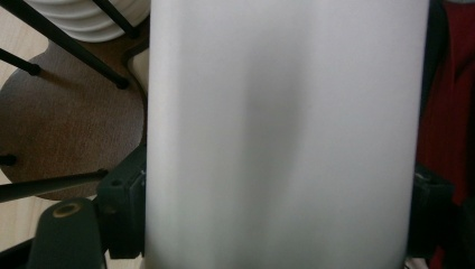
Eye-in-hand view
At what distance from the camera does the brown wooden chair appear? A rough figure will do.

About 17 centimetres

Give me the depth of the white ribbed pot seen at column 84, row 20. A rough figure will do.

About 15 centimetres

